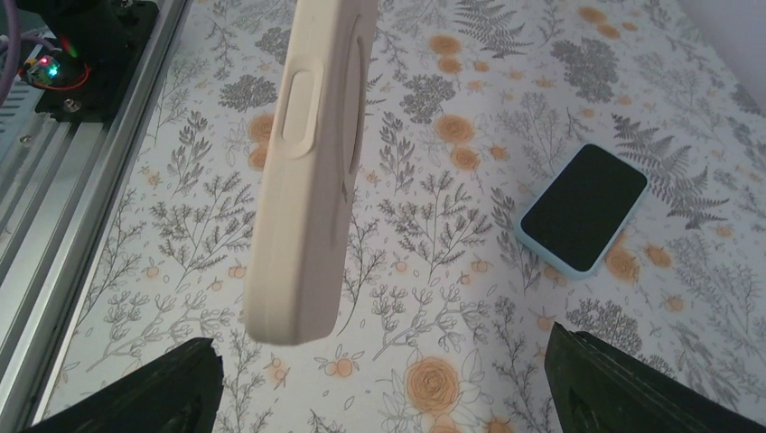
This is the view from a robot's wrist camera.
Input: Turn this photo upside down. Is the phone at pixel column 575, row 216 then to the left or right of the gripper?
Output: left
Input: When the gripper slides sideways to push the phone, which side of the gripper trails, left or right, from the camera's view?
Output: left
